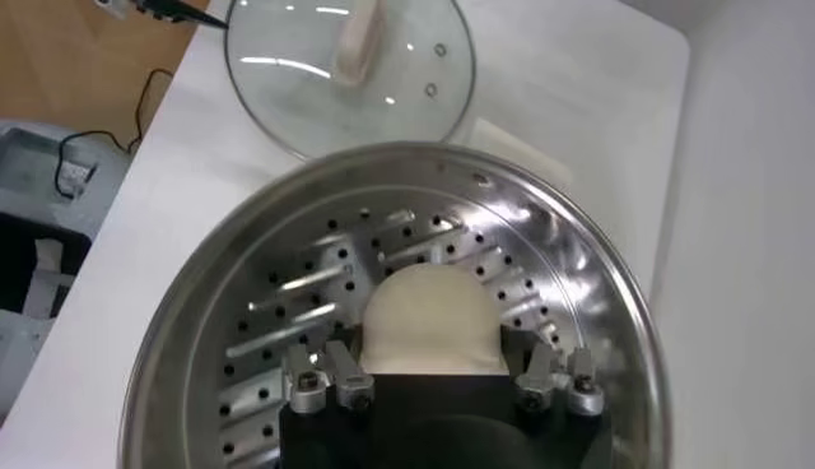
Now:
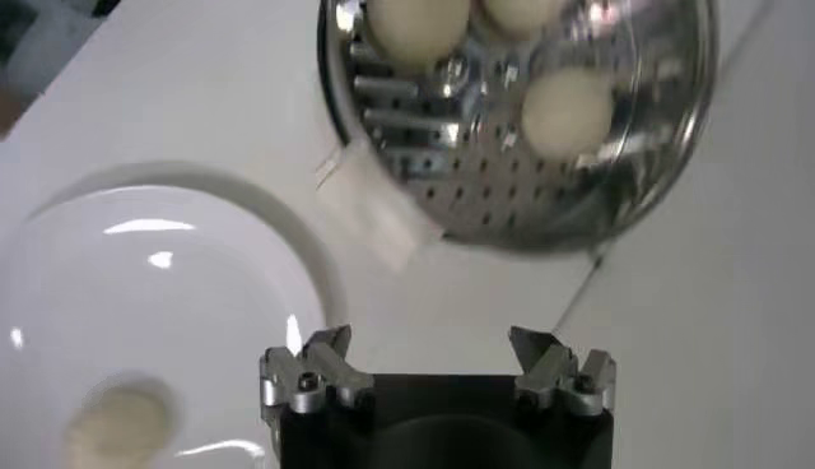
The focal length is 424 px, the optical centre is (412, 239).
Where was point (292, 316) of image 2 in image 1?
out of view
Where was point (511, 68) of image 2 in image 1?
hidden
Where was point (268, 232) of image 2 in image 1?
out of view
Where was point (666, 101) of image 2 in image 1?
[613, 365]
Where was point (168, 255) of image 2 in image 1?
out of view
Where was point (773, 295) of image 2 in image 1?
out of view
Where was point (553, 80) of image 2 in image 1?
hidden
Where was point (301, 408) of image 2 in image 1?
on the gripper
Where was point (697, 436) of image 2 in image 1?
out of view
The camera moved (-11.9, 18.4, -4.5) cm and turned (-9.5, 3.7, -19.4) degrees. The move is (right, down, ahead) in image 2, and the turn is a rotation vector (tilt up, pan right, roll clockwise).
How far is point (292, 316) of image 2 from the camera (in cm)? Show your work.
Match in image 1: out of view, so can't triangulate
Depth ≈ 44.5 cm
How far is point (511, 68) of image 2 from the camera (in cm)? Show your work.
Match in image 1: hidden, so can't triangulate
Depth ≈ 35.0 cm
